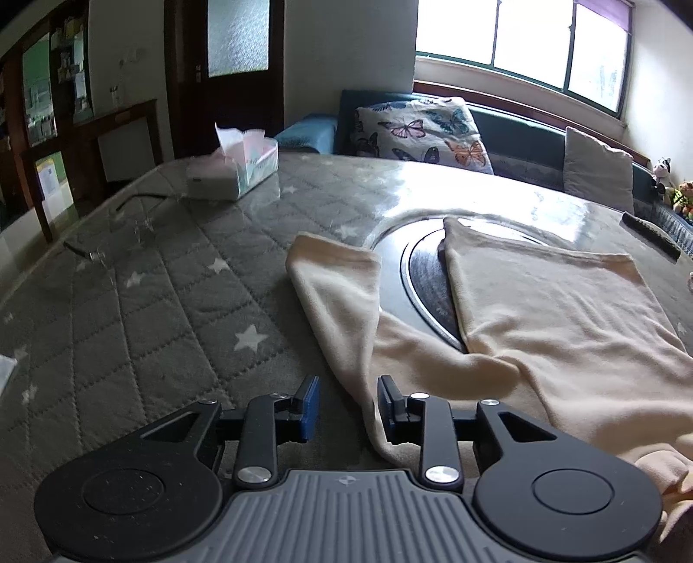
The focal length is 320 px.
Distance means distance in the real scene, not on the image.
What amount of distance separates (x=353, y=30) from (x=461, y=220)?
1.763 m

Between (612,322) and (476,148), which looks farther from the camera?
(476,148)

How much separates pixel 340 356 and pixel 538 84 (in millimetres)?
2893

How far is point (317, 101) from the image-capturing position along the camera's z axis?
1639 millimetres

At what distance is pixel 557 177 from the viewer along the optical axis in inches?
61.18

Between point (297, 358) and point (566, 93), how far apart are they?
308.0 cm

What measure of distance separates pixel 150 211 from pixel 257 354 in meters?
0.307

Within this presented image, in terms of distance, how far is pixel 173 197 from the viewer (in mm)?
395

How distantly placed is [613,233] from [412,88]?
162.7 cm

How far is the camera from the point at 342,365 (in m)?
0.181

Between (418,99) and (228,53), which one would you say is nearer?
(418,99)

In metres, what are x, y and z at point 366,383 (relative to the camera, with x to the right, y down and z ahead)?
(0.009, 0.042, 0.171)

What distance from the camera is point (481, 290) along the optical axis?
26.4 centimetres

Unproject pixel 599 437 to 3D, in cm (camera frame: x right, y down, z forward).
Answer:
(15.1, 8.0, 13.8)

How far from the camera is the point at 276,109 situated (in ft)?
5.649

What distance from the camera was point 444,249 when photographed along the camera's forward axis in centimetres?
30.5

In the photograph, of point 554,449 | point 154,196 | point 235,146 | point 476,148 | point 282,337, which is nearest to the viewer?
point 554,449

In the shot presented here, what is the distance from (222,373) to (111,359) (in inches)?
3.73

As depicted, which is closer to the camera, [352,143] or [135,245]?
[135,245]

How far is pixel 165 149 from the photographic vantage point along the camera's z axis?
187.0cm

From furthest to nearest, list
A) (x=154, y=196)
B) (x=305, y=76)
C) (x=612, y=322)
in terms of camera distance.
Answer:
(x=305, y=76)
(x=154, y=196)
(x=612, y=322)

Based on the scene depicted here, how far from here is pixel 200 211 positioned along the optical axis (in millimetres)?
357

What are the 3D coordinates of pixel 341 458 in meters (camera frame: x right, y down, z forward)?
(-0.004, 0.080, 0.153)
